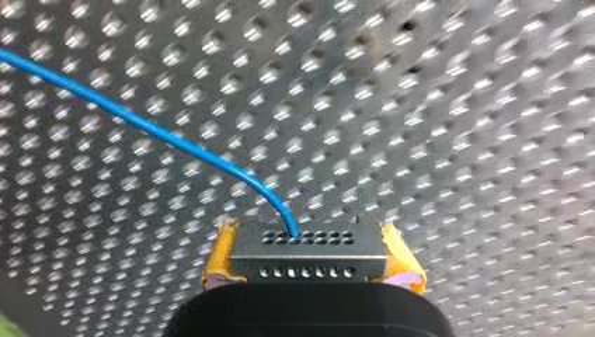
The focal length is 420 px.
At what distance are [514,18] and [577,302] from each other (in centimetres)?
20.1

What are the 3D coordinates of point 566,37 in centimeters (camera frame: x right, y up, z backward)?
(10.9, 5.9, -17.3)

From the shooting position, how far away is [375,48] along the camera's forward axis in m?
0.183

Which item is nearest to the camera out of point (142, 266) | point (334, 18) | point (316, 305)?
point (316, 305)

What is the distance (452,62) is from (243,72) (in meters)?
0.093

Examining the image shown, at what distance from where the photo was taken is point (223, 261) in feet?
0.382

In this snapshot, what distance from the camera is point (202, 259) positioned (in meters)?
0.279

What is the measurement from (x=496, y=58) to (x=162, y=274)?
24.1 cm

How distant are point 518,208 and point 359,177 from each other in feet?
0.289

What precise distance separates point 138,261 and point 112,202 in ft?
0.173

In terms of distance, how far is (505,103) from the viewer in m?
0.193

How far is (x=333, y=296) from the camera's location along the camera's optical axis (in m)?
0.082

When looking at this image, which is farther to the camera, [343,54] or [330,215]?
[330,215]

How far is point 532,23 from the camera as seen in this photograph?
0.171 metres

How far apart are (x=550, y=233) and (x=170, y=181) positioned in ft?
0.712

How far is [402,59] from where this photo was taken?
0.185 metres

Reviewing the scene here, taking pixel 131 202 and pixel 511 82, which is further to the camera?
pixel 131 202

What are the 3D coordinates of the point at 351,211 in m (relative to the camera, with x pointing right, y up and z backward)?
(0.030, -0.018, -0.242)

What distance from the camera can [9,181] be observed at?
25.0 cm

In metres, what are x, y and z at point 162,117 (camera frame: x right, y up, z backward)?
(-0.069, 0.032, -0.213)

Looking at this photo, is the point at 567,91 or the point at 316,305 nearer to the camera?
the point at 316,305

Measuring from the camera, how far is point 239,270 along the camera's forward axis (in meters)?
0.113

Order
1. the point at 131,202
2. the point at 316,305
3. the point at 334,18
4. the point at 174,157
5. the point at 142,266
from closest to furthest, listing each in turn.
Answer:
the point at 316,305 < the point at 334,18 < the point at 174,157 < the point at 131,202 < the point at 142,266
